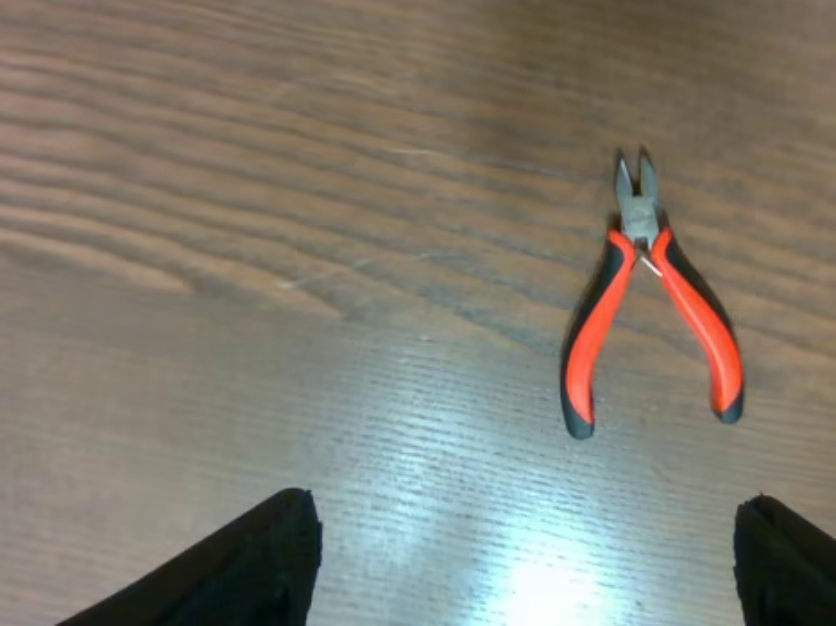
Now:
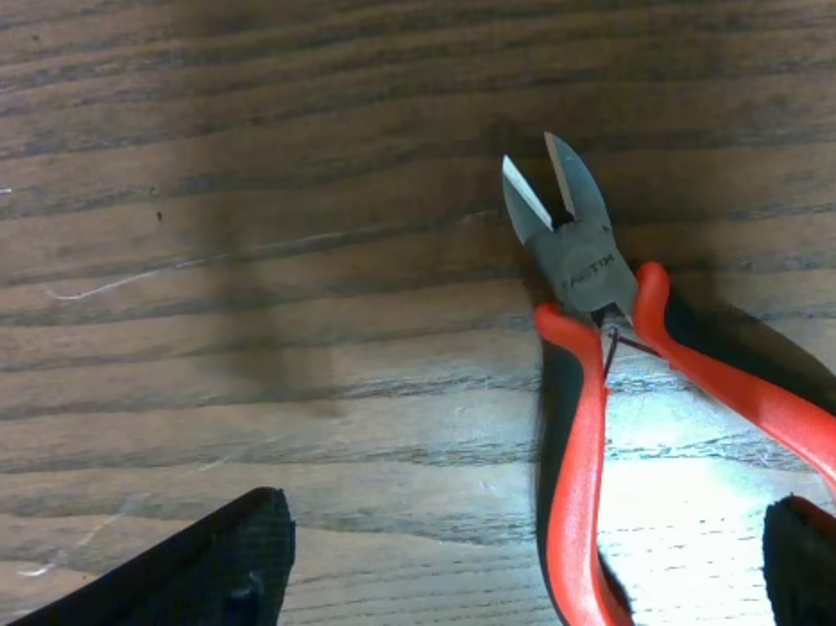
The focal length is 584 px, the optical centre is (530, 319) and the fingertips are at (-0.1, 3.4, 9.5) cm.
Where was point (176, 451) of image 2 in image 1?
[401, 244]
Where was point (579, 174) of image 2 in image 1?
[649, 176]
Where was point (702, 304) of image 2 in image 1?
[682, 255]
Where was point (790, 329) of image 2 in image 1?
[714, 286]
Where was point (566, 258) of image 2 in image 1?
[633, 209]
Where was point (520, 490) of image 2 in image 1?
[561, 325]
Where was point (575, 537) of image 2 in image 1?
[586, 357]
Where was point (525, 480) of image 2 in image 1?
[566, 319]
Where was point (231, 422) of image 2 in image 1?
[436, 238]
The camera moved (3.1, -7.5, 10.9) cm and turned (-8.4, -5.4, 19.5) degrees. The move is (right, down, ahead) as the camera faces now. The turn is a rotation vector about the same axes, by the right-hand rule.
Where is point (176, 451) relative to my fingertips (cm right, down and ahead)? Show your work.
Match in image 1: (401, 244)
Lens distortion: small
Without the rotation = (401, 244) rotated by (8.4, 5.4, -19.5) degrees = (422, 198)
Disparity in y = 198 - 451 = -253 px
Pixels from centre = 198 - 319 = -121 px
Depth = (focal length * move down - pixels from centre * move ahead) / disparity = (584 * (-7.5) - (-121) * 10.9) / (-253) = (-4380 - (-1318.9)) / (-253) = -3061.1 / (-253) = 12.1 cm
Right of the camera = (x - centre x) * depth / focal length = (176 - 530) * 12.1 / 584 = -7.3 cm
Down from the camera = (y - centre y) * depth / focal length = (451 - 319) * 12.1 / 584 = 2.7 cm
Offset = (right, down, depth) - fingertips = (-7.3, 2.7, 12.1) - (-0.1, 3.4, 9.5) = (-7.2, -0.7, 2.6) cm
Between the fingers? no
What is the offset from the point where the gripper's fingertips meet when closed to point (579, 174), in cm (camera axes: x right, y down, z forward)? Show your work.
Match in image 1: (649, 176)
Lens distortion: small
Without the rotation = (649, 176) rotated by (8.4, 5.4, -19.5) degrees = (640, 34)
Disparity in y = 34 - 174 = -140 px
Pixels from centre = 34 - 319 = -285 px
Depth = (focal length * move down - pixels from centre * move ahead) / disparity = (584 * (-7.5) - (-285) * 10.9) / (-140) = (-4380 - (-3106.5)) / (-140) = -1273.5 / (-140) = 9.1 cm
Right of the camera = (x - centre x) * depth / focal length = (579 - 530) * 9.1 / 584 = 0.8 cm
Down from the camera = (y - centre y) * depth / focal length = (174 - 319) * 9.1 / 584 = -2.3 cm
Offset = (right, down, depth) - fingertips = (0.8, -2.3, 9.1) - (-0.1, 3.4, 9.5) = (0.9, -5.7, -0.4) cm
Between the fingers? no
